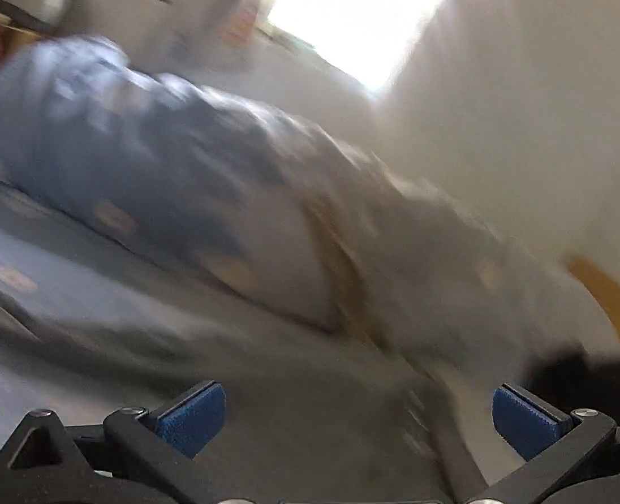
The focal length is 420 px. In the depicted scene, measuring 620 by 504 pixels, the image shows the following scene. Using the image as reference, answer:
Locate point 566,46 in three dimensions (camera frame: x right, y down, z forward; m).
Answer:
(0.915, -0.795, 1.227)

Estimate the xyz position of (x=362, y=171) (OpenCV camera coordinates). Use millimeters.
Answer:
(101, -160, 819)

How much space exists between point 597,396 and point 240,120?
982 millimetres

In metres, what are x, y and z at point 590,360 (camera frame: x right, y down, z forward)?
(0.723, 0.274, 0.897)

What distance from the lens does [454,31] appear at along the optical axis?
1.227 m

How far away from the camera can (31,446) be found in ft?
0.232

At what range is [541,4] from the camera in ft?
3.857

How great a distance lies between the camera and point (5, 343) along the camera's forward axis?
1.272 feet

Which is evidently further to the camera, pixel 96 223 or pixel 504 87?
pixel 504 87

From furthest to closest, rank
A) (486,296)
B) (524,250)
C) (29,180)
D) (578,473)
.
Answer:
(524,250) → (486,296) → (29,180) → (578,473)

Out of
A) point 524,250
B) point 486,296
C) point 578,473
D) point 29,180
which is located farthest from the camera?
point 524,250

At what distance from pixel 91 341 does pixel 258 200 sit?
0.355 m

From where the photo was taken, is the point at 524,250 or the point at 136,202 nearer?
the point at 136,202

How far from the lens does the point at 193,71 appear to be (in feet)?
3.826

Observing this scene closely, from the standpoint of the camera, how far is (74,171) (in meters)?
0.633

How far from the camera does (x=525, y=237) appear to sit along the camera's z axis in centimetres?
147.9

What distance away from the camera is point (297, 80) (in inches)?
50.35

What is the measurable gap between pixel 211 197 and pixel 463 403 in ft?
2.046

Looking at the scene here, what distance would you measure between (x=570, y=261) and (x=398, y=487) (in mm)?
1489

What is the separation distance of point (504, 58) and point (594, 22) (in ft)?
1.545

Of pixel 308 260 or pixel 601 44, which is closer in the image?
pixel 308 260

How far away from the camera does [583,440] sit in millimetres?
68

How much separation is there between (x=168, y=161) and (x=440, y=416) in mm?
599
